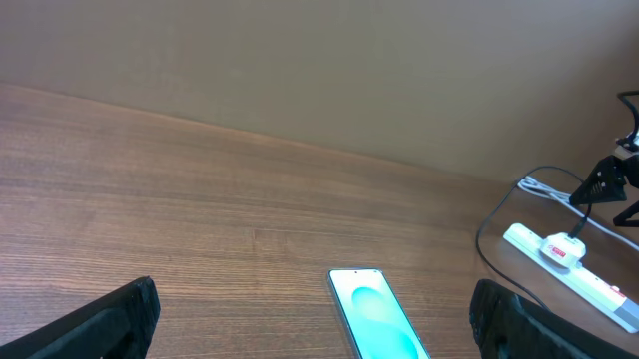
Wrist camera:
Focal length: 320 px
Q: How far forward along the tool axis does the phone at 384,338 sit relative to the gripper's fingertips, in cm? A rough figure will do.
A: 13
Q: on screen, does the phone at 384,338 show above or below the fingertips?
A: below
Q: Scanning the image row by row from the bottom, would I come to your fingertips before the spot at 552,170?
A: yes
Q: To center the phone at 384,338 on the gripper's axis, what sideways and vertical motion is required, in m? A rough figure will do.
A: right 0.06, down 0.19
